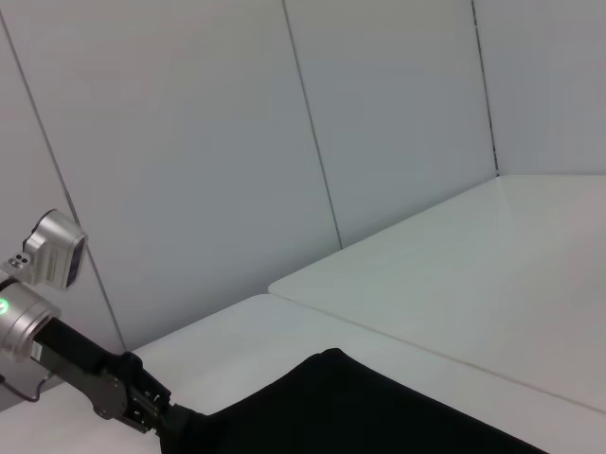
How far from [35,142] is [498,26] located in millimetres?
798

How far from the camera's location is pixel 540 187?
1.041 metres

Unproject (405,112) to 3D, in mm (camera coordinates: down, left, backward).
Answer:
(-211, -176, -1039)

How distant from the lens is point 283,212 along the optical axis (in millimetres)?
948

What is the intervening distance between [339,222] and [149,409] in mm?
564

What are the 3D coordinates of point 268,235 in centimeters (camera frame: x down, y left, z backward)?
(1.2, 6.6, -94.1)

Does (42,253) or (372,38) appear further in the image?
(372,38)

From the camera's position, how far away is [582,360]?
0.513 m

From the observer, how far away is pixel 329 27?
3.051 feet

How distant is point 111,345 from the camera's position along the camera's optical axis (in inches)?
33.06

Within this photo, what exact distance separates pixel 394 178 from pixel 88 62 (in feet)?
1.800

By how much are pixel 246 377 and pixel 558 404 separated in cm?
31.8

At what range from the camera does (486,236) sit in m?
0.871

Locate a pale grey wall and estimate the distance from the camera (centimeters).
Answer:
(190, 142), 84.8 centimeters

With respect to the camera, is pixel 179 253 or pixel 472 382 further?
pixel 179 253

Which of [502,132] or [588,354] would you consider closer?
[588,354]

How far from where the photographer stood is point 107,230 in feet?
2.656

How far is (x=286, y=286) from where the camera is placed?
2.892 feet
